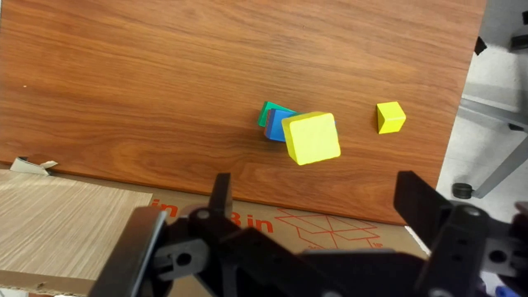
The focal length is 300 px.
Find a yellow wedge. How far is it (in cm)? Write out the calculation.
Location: (391, 117)
Edge pixels: (390, 102), (392, 132)
Span in the image = sqrt((392 - 390)^2 + (132 - 102)^2) = 30 px
Real span: about 4.2 cm
Depth = focal length * real span / span in the image = 300 * 4.2 / 30 = 42.0 cm
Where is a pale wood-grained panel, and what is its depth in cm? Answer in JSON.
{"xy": [74, 222], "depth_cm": 32.5}
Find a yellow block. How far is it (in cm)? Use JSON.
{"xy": [316, 139], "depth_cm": 19.8}
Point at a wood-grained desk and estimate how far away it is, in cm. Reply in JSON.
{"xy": [164, 74], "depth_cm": 38.0}
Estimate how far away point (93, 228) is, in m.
0.324
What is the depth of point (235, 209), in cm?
40.8
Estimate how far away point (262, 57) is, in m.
0.390
